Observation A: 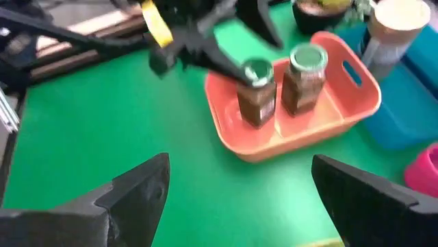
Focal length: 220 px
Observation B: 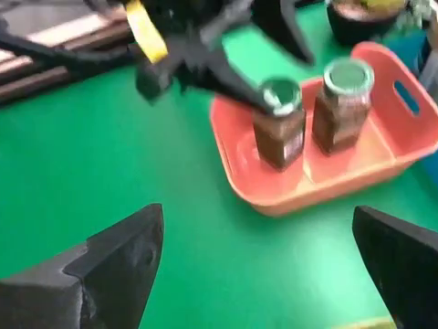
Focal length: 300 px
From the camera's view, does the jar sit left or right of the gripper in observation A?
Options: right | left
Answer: right
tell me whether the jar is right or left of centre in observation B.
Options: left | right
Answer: right
